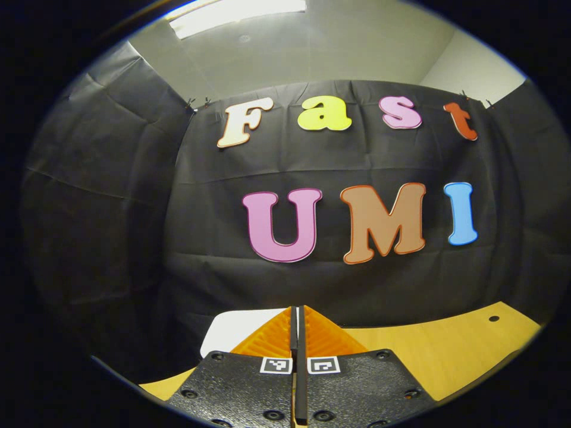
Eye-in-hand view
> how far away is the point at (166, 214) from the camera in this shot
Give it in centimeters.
about 76.1 centimeters
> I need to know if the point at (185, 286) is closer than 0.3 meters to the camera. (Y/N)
N
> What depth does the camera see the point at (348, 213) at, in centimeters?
about 61.5 centimeters
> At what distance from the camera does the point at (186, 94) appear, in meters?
about 0.914 meters
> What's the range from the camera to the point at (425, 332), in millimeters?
about 400 millimeters
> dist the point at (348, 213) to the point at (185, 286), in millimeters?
about 792 millimeters
